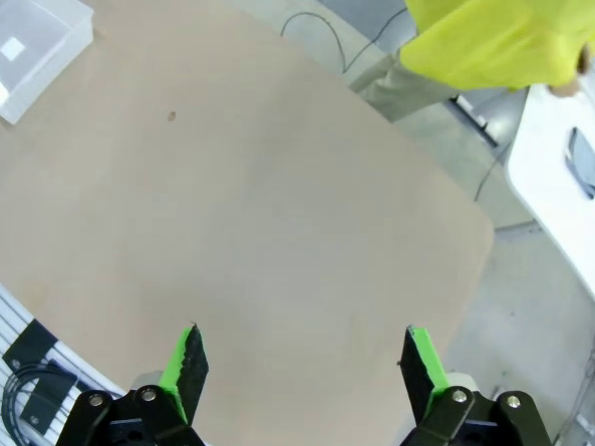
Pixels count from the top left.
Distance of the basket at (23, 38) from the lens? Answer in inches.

Roughly 17.4 inches.

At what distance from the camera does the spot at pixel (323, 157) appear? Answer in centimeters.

Roughly 56.7 centimeters.

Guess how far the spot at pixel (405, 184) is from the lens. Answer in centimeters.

Roughly 60.6 centimeters.

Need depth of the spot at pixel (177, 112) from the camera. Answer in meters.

Roughly 0.508 meters.

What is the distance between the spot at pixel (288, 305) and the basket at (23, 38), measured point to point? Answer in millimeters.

Roughly 639 millimeters.

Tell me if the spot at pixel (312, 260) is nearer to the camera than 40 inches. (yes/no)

Yes.

